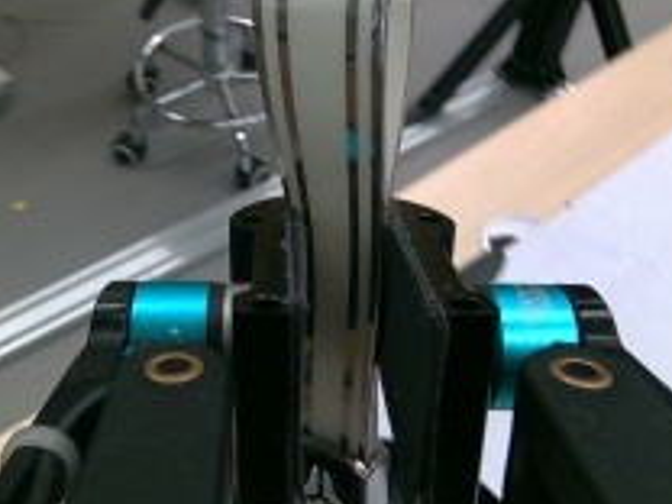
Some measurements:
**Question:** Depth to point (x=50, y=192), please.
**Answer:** 1.259 meters.

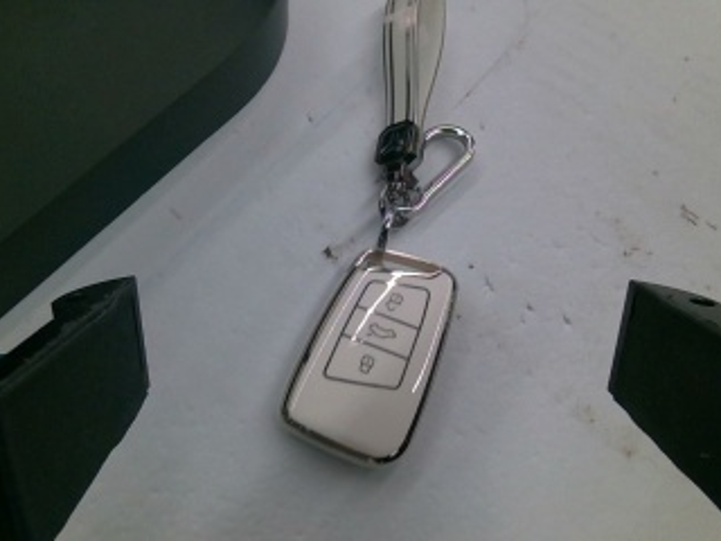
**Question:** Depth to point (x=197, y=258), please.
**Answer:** 0.168 meters.

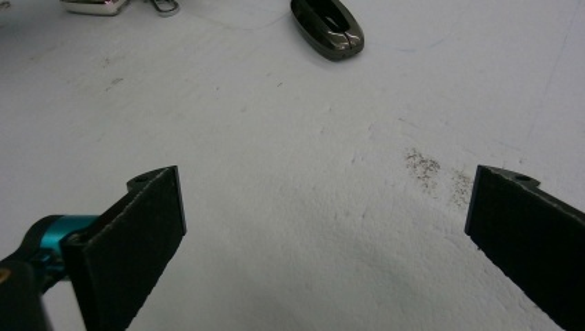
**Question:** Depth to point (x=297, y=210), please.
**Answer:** 0.151 meters.

